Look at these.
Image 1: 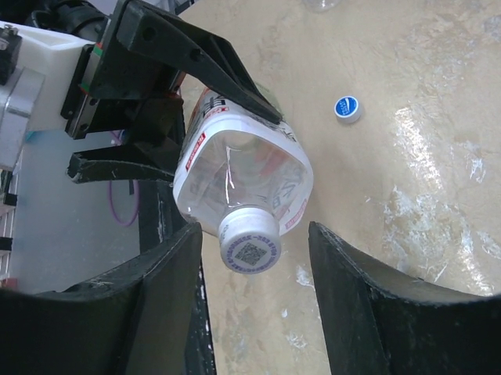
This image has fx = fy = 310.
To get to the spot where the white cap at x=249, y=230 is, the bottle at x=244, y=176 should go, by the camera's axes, 0.3 cm right, 2.6 cm down and 2.8 cm back.
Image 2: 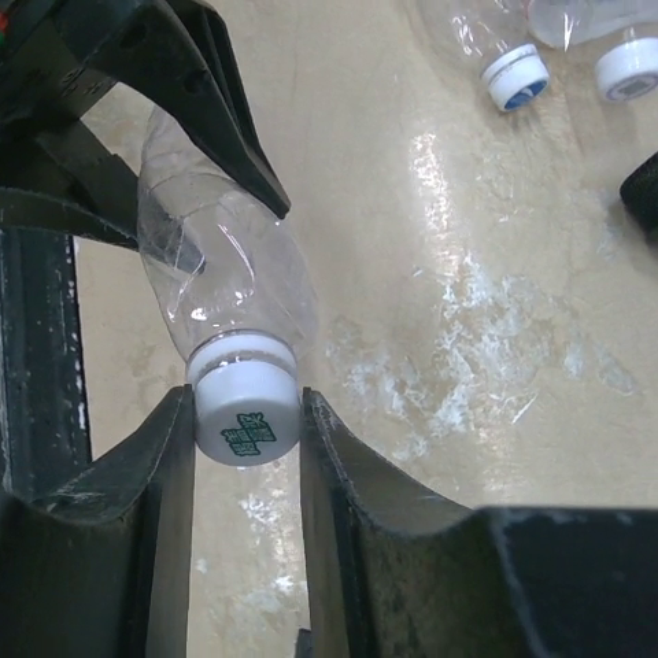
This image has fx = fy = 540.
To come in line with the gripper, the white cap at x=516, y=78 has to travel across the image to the left.
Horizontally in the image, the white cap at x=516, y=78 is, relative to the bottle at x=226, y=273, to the right.
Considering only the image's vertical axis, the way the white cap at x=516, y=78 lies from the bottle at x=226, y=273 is up.
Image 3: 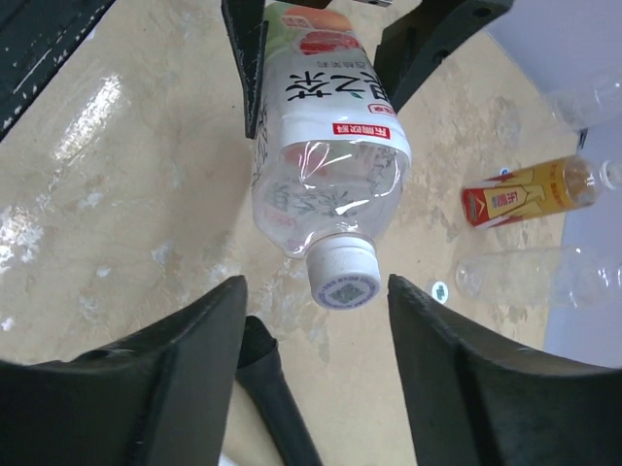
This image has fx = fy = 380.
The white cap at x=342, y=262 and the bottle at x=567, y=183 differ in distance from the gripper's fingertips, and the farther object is the bottle.
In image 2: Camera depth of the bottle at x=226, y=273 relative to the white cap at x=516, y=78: closer.
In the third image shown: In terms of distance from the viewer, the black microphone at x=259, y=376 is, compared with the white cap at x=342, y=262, farther.
